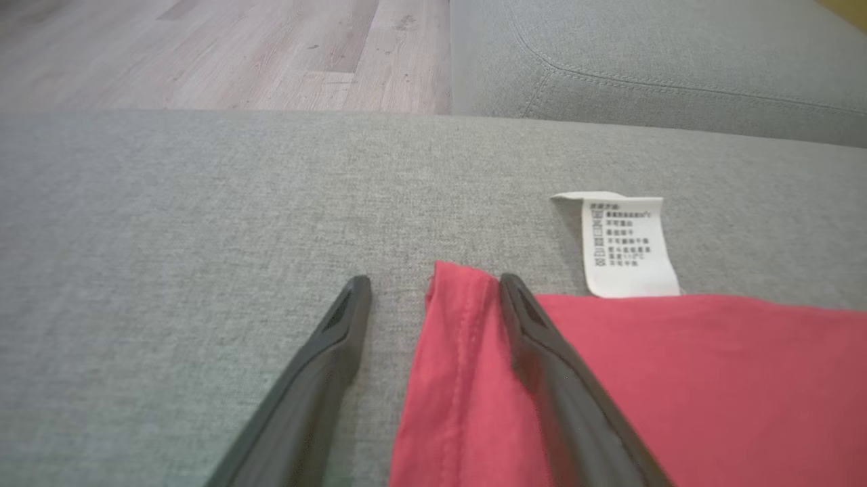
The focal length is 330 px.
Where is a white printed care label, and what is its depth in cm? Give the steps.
Pixel: (626, 246)
Endpoints: (607, 193), (628, 296)
Span in pixels = √((628 - 607)² + (296 - 193)²) = 105 px
Real span ≈ 3.8 cm
Distance from the camera = focal length · real span / span in pixels = 330 · 3.8 / 105 = 11.9 cm
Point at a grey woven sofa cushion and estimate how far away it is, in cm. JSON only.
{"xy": [168, 224], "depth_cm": 11.5}
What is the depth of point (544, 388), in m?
0.074
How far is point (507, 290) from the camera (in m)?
0.095
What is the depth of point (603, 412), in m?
0.062
